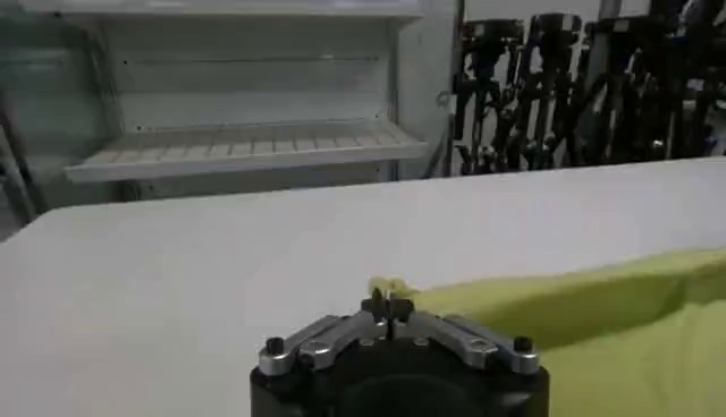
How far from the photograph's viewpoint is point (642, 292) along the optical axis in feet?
0.92

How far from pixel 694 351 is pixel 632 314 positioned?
0.04 metres

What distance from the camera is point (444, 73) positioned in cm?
129.9

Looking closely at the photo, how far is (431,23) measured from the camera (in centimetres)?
121.7

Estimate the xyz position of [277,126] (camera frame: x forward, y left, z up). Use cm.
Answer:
(124.0, 28.7, 28.8)

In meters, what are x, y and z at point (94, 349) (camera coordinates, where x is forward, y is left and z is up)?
(0.270, 0.196, -0.099)

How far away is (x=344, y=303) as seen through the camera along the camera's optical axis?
1.052ft

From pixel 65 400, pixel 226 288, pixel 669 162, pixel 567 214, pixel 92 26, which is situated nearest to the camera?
pixel 65 400

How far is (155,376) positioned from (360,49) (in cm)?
121.1

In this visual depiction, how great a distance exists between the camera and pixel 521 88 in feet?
3.98

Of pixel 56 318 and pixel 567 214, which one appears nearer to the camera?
pixel 56 318

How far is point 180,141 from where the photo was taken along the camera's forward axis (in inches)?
42.83

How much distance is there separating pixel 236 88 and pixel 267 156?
1.321 feet

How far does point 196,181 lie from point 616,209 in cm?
118.9

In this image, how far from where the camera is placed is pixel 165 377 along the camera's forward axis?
0.809 feet

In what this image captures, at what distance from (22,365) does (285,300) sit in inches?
7.18

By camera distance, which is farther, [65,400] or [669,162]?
[669,162]

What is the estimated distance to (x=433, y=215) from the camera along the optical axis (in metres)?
0.48

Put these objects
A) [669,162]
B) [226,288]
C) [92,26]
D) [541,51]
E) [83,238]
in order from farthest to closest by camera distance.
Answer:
[541,51], [92,26], [669,162], [83,238], [226,288]

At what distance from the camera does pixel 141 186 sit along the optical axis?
4.041 feet

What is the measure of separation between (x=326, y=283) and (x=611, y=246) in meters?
0.32

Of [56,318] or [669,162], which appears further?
[669,162]

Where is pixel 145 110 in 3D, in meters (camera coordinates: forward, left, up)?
(1.179, 0.692, 0.326)
